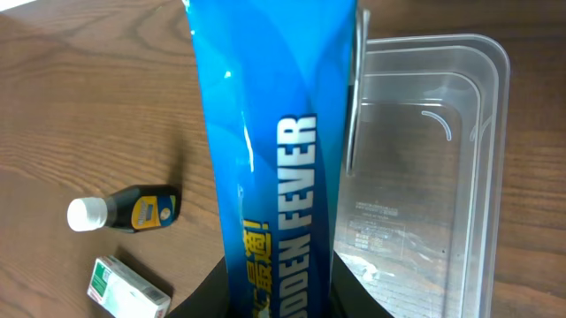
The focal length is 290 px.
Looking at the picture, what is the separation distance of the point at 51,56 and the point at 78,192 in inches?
10.71

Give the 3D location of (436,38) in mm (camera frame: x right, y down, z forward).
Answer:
(82, -63, 149)

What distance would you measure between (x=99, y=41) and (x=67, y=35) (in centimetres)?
10.1

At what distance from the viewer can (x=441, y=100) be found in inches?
8.90

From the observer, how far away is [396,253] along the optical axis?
0.775 ft

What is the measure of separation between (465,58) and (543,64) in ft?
0.35

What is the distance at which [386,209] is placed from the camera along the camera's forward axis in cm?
24.2

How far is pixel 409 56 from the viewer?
162 millimetres

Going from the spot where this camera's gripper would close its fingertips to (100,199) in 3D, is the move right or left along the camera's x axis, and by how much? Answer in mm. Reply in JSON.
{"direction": "left", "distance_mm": 171}

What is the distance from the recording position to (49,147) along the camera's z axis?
1.656ft

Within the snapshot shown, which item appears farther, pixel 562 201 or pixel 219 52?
pixel 562 201

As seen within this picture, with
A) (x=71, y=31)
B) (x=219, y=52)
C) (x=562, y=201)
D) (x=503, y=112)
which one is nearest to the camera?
(x=219, y=52)

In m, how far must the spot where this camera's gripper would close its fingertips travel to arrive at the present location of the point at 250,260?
0.04

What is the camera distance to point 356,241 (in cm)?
25.2

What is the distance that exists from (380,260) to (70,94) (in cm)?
54.3

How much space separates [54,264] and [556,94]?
66.9 cm

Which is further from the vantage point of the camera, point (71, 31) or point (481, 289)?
point (71, 31)

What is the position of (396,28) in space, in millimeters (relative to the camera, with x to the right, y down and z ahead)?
(102, -113, 250)

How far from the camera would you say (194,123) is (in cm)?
35.1

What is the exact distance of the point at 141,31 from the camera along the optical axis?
40.9 cm

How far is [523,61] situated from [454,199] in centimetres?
11.3

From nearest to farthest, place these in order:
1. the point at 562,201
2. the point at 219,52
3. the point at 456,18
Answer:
the point at 219,52 → the point at 562,201 → the point at 456,18

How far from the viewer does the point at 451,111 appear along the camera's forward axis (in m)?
0.23

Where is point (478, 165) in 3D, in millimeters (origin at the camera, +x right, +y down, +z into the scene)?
(149, 6, 214)

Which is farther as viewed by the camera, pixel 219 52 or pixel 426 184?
pixel 426 184

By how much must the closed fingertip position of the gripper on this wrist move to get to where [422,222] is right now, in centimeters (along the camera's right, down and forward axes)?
(11.4, 1.7, 13.5)

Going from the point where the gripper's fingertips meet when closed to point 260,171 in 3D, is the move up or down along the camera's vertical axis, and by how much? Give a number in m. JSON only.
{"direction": "up", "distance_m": 0.032}
